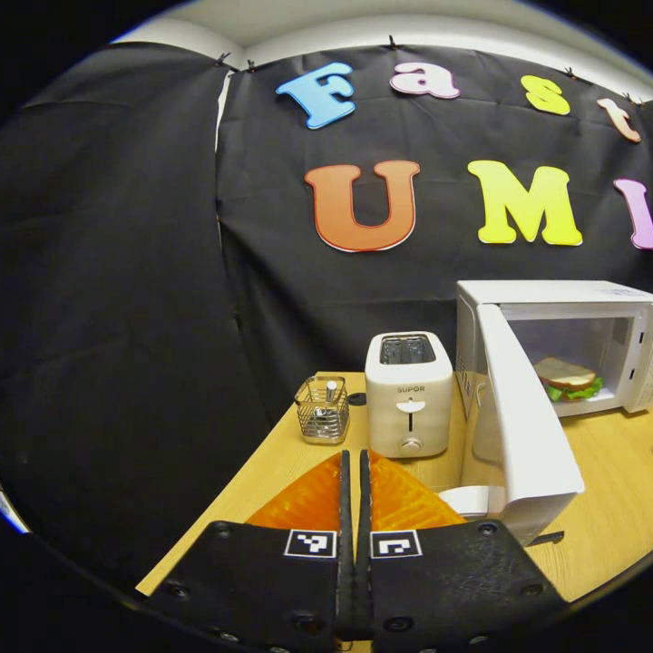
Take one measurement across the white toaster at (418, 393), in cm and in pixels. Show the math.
Actual size ≈ 11.0 cm
Opposite edges: (366, 396), (452, 392)
Size in pixels = √((452 − 366)² + (396 − 392)²) = 86 px
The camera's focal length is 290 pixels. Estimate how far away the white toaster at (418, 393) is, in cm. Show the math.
Depth = focal length × actual size ÷ size in pixels = 290 × 11.0 ÷ 86 = 37.1 cm
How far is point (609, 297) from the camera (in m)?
0.342
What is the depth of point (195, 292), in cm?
61.4
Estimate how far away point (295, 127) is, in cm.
62.8
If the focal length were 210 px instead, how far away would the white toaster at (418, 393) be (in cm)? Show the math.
Depth = focal length × actual size ÷ size in pixels = 210 × 11.0 ÷ 86 = 26.9 cm
